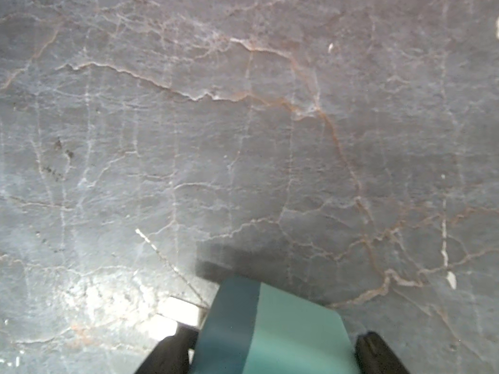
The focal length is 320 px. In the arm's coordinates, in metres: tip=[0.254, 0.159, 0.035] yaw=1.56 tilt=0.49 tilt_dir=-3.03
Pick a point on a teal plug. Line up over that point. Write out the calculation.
Teal plug: at (283, 371)
Going straight down, the gripper lands at: (272, 349)
Offset right in the image ≈ 0.003 m
Offset up in the image ≈ 0.000 m
Image right, in the arm's axes = (cos(yaw), sin(yaw)) = (cos(1.56), sin(1.56)) = (0.011, 1.000)
Image up, in the arm's axes = (-sin(yaw), cos(yaw)) = (-1.000, 0.011)
Move = offset right * image right + offset up * image up = 0.003 * (0.011, 1.000) + 0.000 * (-1.000, 0.011) = (0.000, 0.003) m
New position = tip + move = (0.254, 0.159) + (0.000, 0.003) = (0.254, 0.162) m
Distance to move = sqrt(0.000^2 + 0.003^2) = 0.003 m
Lined up already (within 0.02 m)? 0.003 < 0.02, so yes
